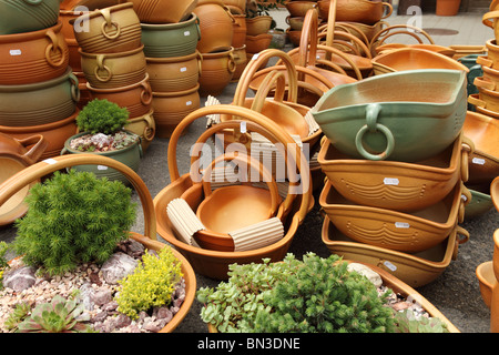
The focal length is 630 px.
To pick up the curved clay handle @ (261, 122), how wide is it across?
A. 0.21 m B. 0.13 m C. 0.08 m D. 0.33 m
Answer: D
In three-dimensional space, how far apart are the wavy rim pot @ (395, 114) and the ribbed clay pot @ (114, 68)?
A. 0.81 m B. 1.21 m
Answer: B
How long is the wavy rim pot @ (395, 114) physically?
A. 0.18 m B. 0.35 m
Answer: B
